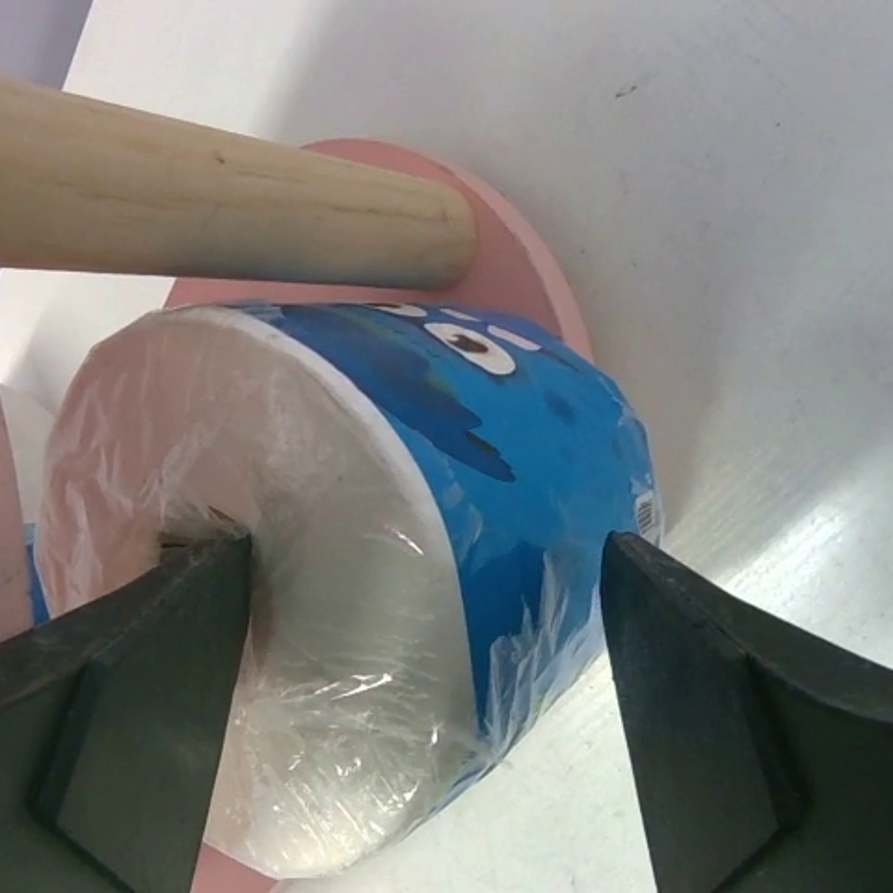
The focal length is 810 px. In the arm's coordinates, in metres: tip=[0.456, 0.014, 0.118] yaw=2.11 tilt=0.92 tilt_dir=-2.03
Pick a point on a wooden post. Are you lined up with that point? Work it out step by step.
Wooden post: pixel (179, 188)
Going straight down, the gripper lands at: (424, 544)
Offset right in the image ≈ -0.037 m
Offset up in the image ≈ 0.064 m
Image right, in the arm's axes = (cos(yaw), sin(yaw)) = (cos(2.11), sin(2.11)) = (-0.513, 0.858)
Image up, in the arm's axes = (-sin(yaw), cos(yaw)) = (-0.858, -0.513)
Move = offset right * image right + offset up * image up = -0.037 * (-0.513, 0.858) + 0.064 * (-0.858, -0.513) = (-0.036, -0.065) m
New position = tip + move = (0.456, 0.014) + (-0.036, -0.065) = (0.420, -0.051) m
Distance to move = sqrt((-0.036)^2 + (-0.065)^2) = 0.074 m
Lined up (within 0.02 m)? 0.074 >= 0.02, so no
